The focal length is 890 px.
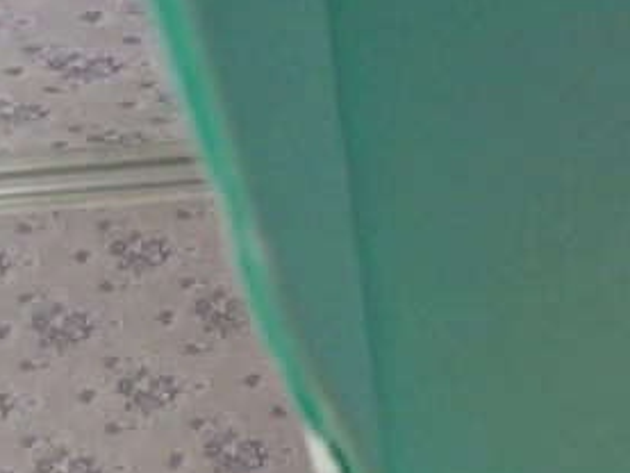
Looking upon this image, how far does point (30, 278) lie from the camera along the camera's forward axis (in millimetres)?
738

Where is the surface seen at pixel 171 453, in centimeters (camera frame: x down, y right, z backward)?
(17.0, -11.1, -69.0)

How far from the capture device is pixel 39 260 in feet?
2.44

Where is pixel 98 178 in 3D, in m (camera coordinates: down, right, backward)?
(-0.046, -0.175, -0.749)

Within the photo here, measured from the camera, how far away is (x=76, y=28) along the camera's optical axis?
1.921ft

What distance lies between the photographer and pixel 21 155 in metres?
0.74

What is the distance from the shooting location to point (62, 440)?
2.275 ft

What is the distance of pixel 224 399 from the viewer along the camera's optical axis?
70.5cm

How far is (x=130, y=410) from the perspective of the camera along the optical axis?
702 millimetres

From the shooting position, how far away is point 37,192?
0.75 m

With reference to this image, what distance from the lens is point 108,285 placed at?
2.417 feet

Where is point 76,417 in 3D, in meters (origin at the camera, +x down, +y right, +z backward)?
(0.142, -0.186, -0.700)
